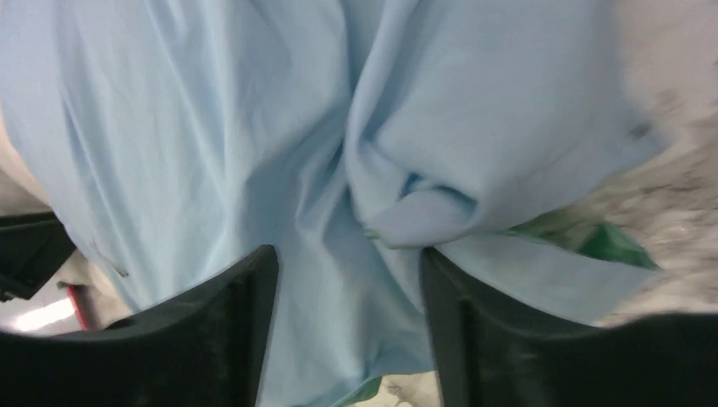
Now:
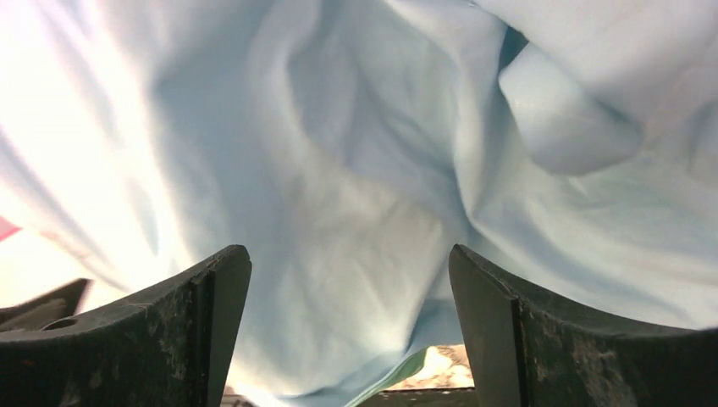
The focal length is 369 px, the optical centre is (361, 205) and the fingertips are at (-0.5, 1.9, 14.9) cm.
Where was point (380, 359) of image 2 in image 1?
[345, 383]
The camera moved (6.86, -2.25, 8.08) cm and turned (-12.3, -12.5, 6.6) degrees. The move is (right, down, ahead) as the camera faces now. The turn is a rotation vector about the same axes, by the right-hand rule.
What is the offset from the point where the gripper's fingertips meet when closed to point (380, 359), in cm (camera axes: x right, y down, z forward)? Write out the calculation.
Match in image 1: (345, 383)
Lens distortion: small
Without the rotation = (345, 383) rotated by (12.3, 12.5, -6.6) degrees = (440, 292)
Shift in y = 292 − 359 = -67 px
Pixels from centre = 292 − 205 = 87 px
Depth = (focal length × move down − pixels from centre × move ahead) / shift = (369 × (-2.25) − 87 × 8.08) / (-67) = (-830.25 − 702.96) / (-67) = -1533.21 / (-67) = 22.9 cm
Right of the camera = (x − centre x) × depth / focal length = (380 − 361) × 22.9 / 369 = 1.2 cm
Down from the camera = (y − centre y) × depth / focal length = (359 − 205) × 22.9 / 369 = 9.6 cm
From the fingertips = (right, down, depth) − fingertips = (1.2, 9.6, 22.9) − (-0.5, 1.9, 14.9) = (1.7, 7.7, 8.0) cm
Is that point where the fingertips would close? no
